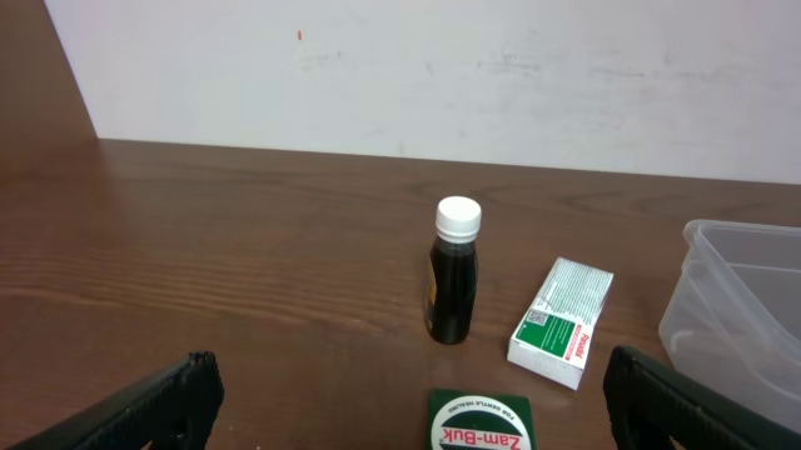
Q: If the end effector travels 0.2 meters straight along where it's pointed, does it stop short of the green Zam-Buk box at (477, 420)?
A: No
Q: The white-and-green box at (552, 338) right of the gripper?
A: Yes
Q: After a 0.27 meters push forward along its pointing axis, is the end effector still shy of the container at (730, 326)?
A: No
